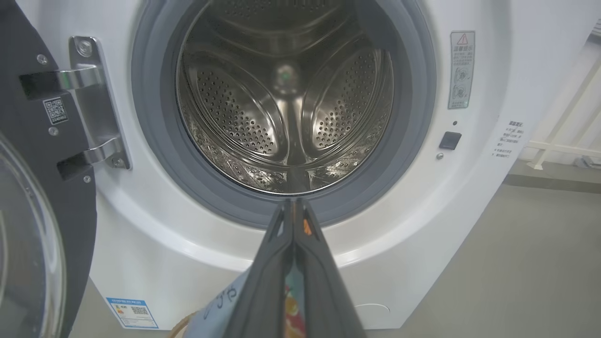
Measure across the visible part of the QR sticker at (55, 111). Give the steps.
Actual span ~ 2.0 cm
Endpoints: (51, 98), (59, 122)
Span in pixels = sqrt((59 - 51)**2 + (122 - 98)**2) = 25 px
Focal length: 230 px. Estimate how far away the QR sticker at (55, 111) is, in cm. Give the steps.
Distance = focal length * actual span / span in pixels = 230 * 2.0 / 25 = 18.4 cm
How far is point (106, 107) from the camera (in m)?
0.219
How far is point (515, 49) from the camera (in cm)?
21.7
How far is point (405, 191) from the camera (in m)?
0.318
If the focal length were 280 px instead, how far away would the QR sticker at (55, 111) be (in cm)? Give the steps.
Distance = focal length * actual span / span in pixels = 280 * 2.0 / 25 = 22.4 cm
